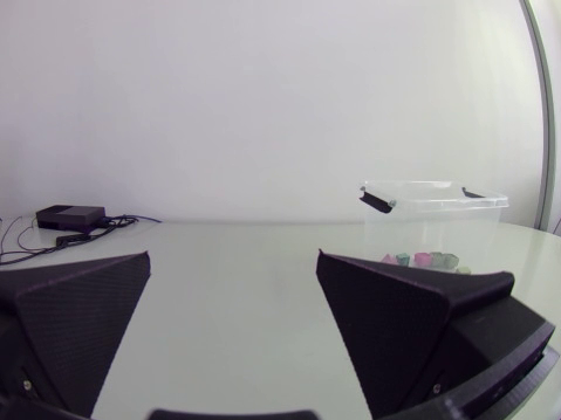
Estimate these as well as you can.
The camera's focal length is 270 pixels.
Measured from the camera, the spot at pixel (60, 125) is 674 mm away.
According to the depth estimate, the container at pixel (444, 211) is 339 mm from the camera.
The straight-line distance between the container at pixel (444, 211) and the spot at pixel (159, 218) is 776 mm.
